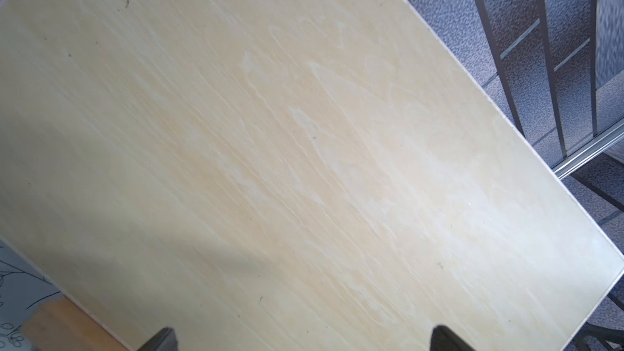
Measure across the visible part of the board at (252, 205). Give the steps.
Real span ~ 28.4 cm
Edge pixels: (130, 348), (417, 14)
Span in pixels = sqrt((417 - 130)**2 + (348 - 14)**2) = 440 px
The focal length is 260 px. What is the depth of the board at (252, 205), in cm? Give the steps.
Depth = focal length * real span / span in pixels = 260 * 28.4 / 440 = 16.8 cm
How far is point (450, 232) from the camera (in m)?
0.19
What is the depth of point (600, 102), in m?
0.64
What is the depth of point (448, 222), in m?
0.19
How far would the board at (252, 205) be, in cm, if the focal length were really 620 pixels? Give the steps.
Depth = focal length * real span / span in pixels = 620 * 28.4 / 440 = 40.0 cm
